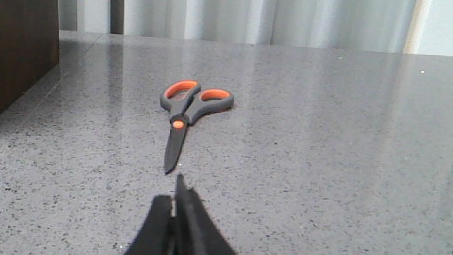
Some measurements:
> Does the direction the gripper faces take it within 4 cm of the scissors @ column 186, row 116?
No
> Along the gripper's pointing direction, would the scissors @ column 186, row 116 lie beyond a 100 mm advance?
Yes
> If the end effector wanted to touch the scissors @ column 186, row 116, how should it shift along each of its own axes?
Right: 1.1 cm, down: 8.6 cm, forward: 29.8 cm
